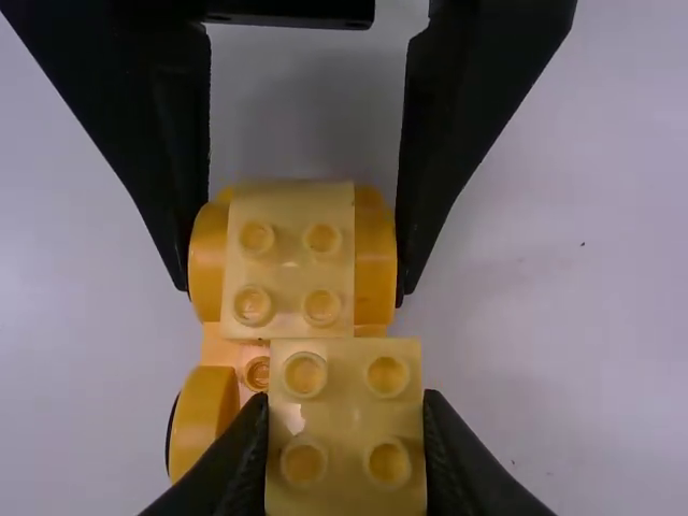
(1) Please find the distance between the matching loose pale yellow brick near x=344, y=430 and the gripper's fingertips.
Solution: 1.3 cm.
